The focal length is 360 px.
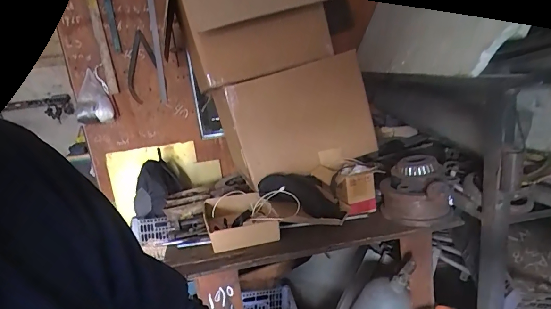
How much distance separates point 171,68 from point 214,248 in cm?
102.5

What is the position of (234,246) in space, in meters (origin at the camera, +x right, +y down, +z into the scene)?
(-0.123, 0.277, 1.092)

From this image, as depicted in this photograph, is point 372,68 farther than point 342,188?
Yes

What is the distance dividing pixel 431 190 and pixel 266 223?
0.495 metres

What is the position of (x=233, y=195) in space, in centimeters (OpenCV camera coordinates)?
(-15.6, 15.2, 133.3)

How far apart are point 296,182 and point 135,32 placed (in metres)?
1.068

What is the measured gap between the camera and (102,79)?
1736 mm

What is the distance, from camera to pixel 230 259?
102.0 cm

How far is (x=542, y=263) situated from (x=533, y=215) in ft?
0.817

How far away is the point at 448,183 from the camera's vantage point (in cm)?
106.7

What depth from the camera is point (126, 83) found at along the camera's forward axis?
1768mm

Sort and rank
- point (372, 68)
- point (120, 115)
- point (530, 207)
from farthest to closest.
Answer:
1. point (120, 115)
2. point (372, 68)
3. point (530, 207)

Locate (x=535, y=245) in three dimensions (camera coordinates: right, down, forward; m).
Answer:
(0.993, 0.349, 1.383)

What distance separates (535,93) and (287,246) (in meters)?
0.915

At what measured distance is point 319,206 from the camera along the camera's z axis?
48.84 inches

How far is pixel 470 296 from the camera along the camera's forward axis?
1368mm

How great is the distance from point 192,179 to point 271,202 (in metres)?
0.856

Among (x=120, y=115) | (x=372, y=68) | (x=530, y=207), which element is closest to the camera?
(x=530, y=207)

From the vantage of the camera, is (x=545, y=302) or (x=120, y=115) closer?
(x=545, y=302)

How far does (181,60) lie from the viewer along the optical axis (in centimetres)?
174.4

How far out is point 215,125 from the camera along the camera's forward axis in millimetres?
2377

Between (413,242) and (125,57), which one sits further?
(125,57)

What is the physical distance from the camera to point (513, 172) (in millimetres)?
951
